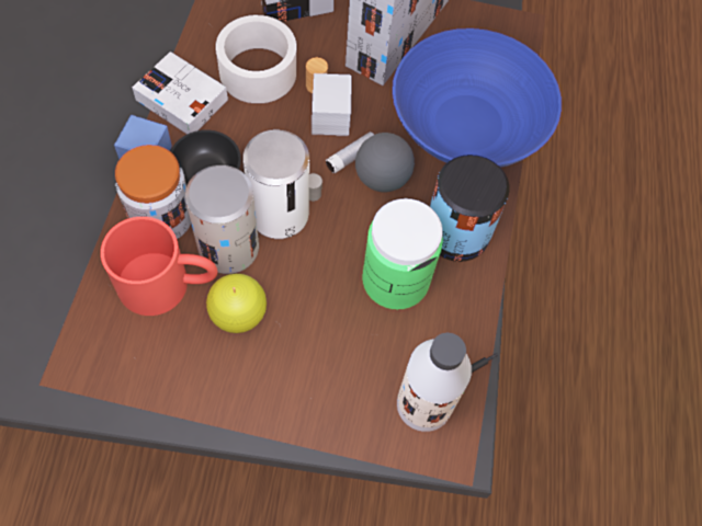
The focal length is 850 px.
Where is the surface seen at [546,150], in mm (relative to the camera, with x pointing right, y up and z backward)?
(476, 273, -2062)

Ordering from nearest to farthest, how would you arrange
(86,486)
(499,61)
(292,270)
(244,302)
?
(244,302) → (292,270) → (499,61) → (86,486)

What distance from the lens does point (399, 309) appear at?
91.5 centimetres

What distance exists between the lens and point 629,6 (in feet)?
7.49

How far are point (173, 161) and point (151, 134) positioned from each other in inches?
3.96

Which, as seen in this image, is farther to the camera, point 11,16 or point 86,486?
point 86,486

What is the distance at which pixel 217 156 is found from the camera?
98.3 centimetres

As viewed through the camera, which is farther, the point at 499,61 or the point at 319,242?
the point at 499,61

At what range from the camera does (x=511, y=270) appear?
75.33 inches

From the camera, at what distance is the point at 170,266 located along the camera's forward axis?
83.5cm

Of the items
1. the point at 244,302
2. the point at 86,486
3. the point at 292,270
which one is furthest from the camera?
the point at 86,486

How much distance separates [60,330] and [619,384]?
50.52 inches

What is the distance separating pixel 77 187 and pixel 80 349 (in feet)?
0.64

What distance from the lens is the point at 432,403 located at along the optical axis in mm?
773

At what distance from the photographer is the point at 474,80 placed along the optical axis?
3.425ft

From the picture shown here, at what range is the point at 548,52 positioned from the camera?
7.213ft

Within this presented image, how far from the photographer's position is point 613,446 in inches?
68.72

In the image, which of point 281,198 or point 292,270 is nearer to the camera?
point 281,198

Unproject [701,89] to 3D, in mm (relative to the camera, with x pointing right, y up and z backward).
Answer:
(896, 445, -2169)

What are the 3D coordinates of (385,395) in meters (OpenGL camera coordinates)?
(0.036, -0.136, -0.872)

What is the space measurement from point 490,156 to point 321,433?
15.14 inches

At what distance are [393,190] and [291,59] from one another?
0.20m

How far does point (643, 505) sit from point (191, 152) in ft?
3.99
